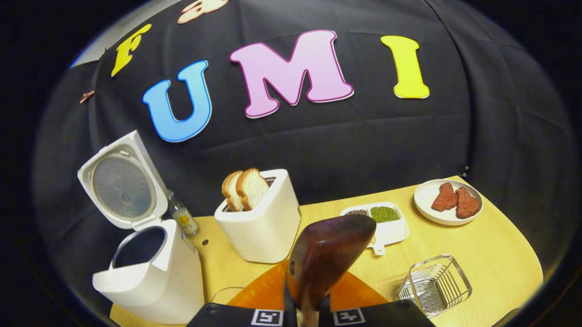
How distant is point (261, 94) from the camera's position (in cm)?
54.5

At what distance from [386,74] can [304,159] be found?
44.1 centimetres

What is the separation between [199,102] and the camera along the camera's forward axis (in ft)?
1.820

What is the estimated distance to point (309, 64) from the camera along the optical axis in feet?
1.654

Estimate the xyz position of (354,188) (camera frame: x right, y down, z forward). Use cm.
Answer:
(23.4, 10.1, 64.6)

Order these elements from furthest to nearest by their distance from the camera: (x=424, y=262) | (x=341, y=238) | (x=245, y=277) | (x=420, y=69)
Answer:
1. (x=420, y=69)
2. (x=245, y=277)
3. (x=424, y=262)
4. (x=341, y=238)

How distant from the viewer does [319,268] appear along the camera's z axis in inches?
2.39

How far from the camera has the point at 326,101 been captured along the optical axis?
1.789 ft

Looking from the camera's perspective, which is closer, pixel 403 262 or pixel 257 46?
pixel 403 262

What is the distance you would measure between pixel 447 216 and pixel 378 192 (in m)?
0.343

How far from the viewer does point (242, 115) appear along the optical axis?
57.1cm

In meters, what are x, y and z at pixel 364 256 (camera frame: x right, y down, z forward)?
(0.147, 0.213, 0.309)

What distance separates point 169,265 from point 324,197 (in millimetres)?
560

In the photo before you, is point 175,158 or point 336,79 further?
point 175,158

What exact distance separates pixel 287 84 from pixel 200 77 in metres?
0.312

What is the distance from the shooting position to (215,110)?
56.5cm

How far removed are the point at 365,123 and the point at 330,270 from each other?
23.10 inches

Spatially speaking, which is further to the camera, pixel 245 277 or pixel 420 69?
pixel 420 69

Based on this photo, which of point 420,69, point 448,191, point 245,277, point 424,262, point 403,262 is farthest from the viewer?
point 420,69

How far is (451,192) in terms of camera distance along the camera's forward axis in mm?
362

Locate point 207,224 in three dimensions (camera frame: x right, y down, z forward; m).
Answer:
(-0.312, 0.246, 0.599)

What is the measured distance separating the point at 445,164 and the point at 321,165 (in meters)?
0.566

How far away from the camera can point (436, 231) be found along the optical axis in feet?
0.954
